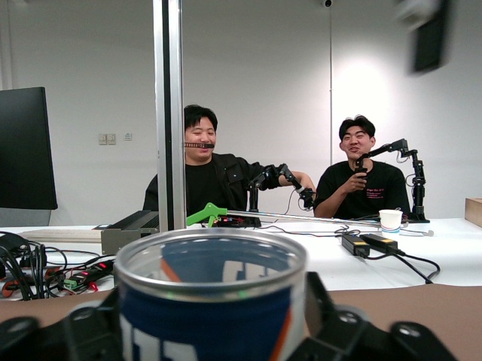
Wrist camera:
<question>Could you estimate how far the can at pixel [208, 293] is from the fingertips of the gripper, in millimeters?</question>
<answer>My estimate: 77 millimeters.</answer>
